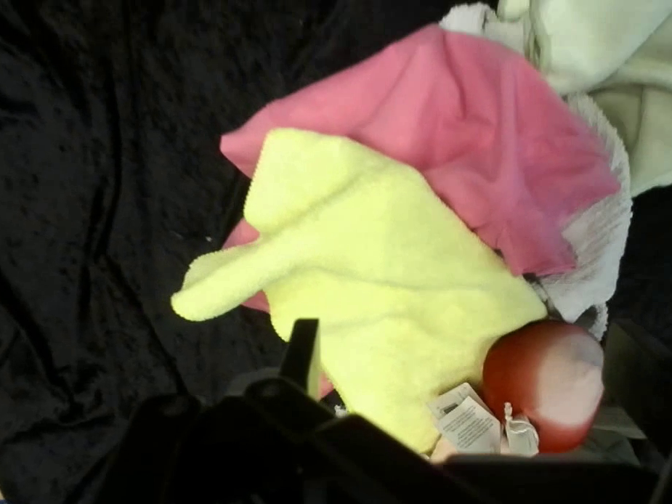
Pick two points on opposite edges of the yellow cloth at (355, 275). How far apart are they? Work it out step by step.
Actual span ≈ 16.9 cm
Endpoints: (244, 211), (486, 350)
Span in pixels = sqrt((486 - 244)^2 + (350 - 211)^2) = 279 px
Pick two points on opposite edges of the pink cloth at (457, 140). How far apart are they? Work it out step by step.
Actual span ≈ 18.4 cm
Endpoints: (308, 86), (606, 195)
Span in pixels = sqrt((606 - 308)^2 + (195 - 86)^2) = 317 px
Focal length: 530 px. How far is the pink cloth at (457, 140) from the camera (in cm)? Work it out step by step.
Depth = focal length * actual span / span in pixels = 530 * 18.4 / 317 = 30.8 cm
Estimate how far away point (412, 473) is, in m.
0.083
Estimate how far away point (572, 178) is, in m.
0.284
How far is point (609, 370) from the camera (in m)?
0.159
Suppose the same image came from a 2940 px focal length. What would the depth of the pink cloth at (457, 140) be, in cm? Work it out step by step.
Depth = focal length * actual span / span in pixels = 2940 * 18.4 / 317 = 170.6 cm
